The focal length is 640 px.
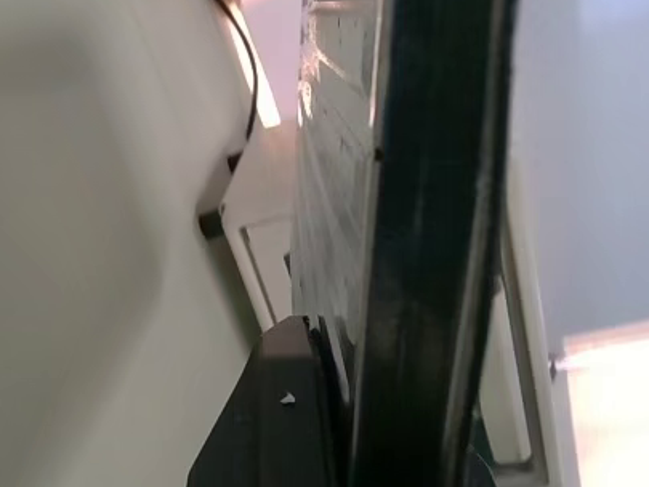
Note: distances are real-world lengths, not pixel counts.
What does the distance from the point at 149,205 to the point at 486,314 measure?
0.287 meters

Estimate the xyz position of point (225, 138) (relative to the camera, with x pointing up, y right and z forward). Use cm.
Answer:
(8.5, -8.2, 51.5)

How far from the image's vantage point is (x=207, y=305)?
37.5 centimetres

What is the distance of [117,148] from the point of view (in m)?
0.297

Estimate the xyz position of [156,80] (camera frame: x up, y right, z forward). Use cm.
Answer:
(9.8, -10.2, 37.8)

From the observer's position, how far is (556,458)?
18.20 inches

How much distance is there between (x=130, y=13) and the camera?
36.0 centimetres

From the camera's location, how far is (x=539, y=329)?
15.78 inches

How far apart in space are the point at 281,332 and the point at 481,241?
0.044 meters

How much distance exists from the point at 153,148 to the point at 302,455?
30.4 cm

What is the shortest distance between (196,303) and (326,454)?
301 millimetres

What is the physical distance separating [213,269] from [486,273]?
1.174 feet

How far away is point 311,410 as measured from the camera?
2.76 inches

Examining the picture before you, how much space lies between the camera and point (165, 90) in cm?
39.1

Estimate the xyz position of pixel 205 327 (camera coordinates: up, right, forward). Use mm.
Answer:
(-49, -69, 363)

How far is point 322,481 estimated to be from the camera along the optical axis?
63mm

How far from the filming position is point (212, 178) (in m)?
0.450
